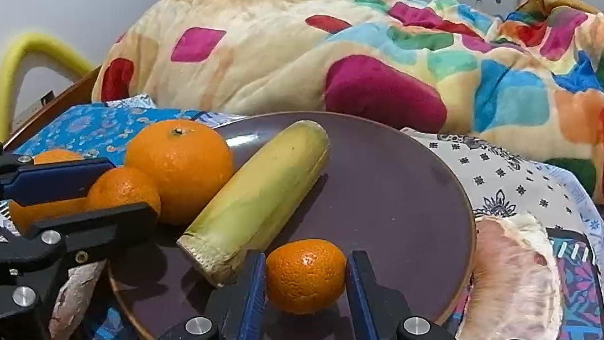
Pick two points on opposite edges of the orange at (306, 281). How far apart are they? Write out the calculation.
Physical size ≈ 2.7 cm
Opposite edges: (306, 240), (306, 313)
Size in the image = 313 - 240 = 73 px
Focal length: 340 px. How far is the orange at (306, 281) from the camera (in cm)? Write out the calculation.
Distance from the camera = focal length · physical size / size in the image = 340 · 2.7 / 73 = 12.6 cm
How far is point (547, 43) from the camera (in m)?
0.596
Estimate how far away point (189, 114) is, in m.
0.302
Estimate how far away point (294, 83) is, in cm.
42.0
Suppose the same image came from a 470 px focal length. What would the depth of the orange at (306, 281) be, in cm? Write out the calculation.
Distance from the camera = focal length · physical size / size in the image = 470 · 2.7 / 73 = 17.4 cm
